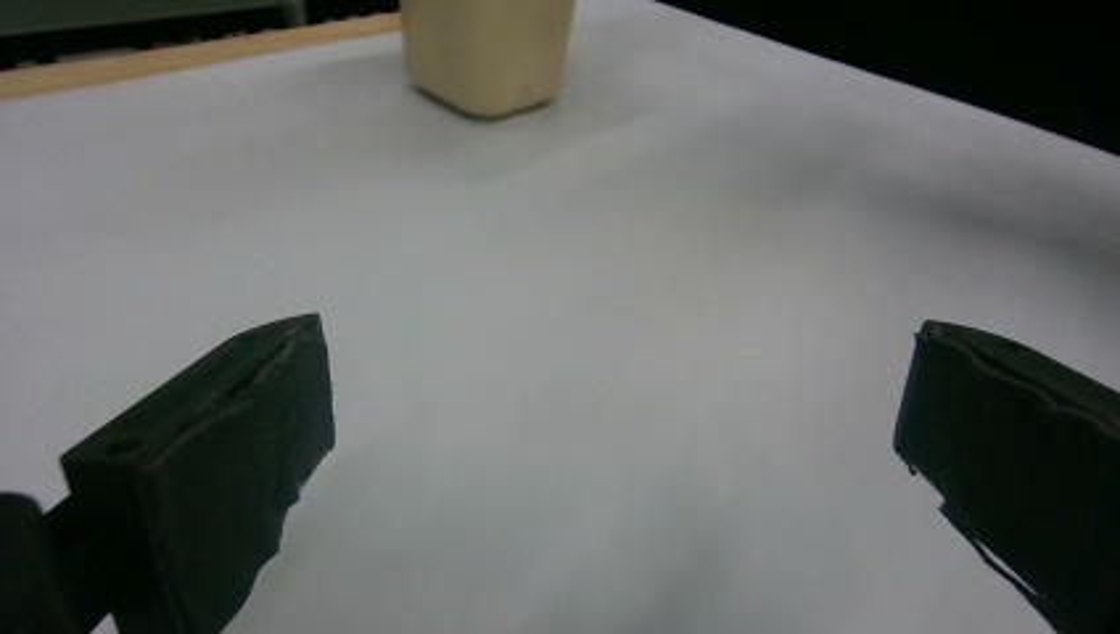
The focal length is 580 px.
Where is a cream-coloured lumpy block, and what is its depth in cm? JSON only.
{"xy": [484, 46], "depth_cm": 31.5}
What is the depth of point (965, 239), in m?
0.318
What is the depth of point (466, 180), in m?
0.296
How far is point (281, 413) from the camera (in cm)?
7.5
